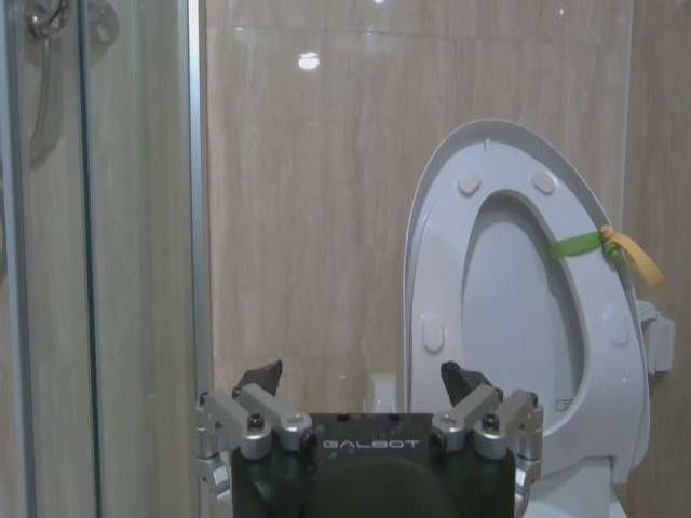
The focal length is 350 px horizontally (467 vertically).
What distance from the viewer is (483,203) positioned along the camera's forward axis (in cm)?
59.9

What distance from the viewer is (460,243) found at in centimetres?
57.7

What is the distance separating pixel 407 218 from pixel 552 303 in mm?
367

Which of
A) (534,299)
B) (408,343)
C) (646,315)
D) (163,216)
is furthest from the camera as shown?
(646,315)

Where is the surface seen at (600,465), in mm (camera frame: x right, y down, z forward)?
(411, 249, 569)

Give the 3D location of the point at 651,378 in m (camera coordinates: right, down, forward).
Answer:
(0.754, 0.215, 0.867)

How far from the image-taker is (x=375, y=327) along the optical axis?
886 millimetres

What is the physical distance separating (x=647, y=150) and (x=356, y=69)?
746 mm

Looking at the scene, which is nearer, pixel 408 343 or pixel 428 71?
pixel 408 343

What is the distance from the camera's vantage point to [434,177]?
61.5 centimetres

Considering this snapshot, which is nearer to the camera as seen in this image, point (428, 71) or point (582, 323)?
point (582, 323)

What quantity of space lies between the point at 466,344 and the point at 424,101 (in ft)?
1.655

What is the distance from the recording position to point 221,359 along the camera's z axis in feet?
2.884

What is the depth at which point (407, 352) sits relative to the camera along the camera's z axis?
1.752 ft

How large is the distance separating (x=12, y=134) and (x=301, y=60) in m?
0.592

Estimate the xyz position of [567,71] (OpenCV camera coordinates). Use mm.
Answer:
(568, -378, 907)

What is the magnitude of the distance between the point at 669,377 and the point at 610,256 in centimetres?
45.9

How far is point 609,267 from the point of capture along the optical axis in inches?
22.62

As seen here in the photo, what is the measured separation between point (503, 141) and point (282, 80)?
0.523 m

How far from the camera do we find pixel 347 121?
87.2 cm

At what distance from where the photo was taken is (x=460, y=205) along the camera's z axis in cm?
59.2

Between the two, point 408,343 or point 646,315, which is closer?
point 408,343

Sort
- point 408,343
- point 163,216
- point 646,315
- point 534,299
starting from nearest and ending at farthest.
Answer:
1. point 408,343
2. point 534,299
3. point 163,216
4. point 646,315
